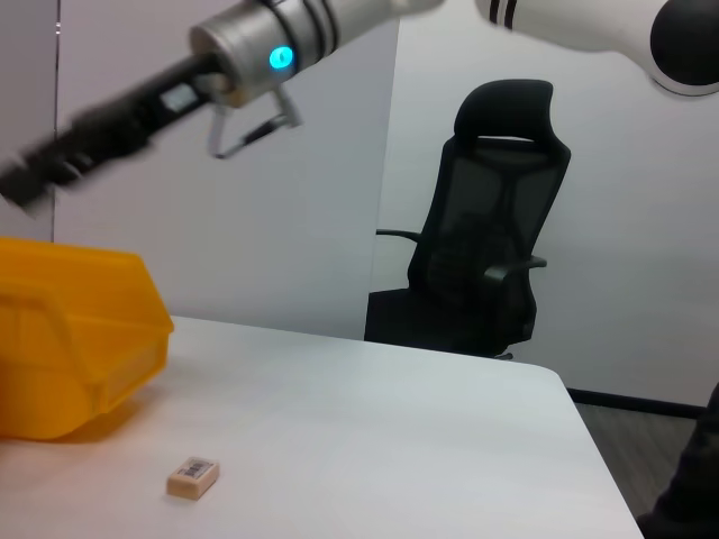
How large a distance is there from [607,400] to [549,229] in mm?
739

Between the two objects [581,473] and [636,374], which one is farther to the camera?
[636,374]

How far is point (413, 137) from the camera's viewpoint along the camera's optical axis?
8.508 feet

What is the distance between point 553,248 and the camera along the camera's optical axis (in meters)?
2.635

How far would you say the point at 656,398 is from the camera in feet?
8.952

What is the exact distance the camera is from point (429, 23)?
2.492 m

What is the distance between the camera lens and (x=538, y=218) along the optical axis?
222.2 cm

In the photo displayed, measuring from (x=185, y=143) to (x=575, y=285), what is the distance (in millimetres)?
2128

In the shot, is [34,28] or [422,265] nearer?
[34,28]

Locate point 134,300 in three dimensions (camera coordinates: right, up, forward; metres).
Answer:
(-0.184, -0.024, 0.583)

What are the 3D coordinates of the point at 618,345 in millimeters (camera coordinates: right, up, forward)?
(1046, -285, 2704)

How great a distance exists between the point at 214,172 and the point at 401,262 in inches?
76.30

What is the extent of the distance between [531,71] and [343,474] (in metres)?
2.295

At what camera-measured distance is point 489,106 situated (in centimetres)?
222.9

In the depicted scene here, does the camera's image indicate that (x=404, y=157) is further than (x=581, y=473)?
Yes

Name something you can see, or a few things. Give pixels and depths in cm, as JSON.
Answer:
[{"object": "eraser", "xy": [192, 477], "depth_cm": 43.8}, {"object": "bin", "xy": [67, 338], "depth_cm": 45.7}]

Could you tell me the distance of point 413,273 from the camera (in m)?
2.427

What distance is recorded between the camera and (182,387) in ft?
2.025
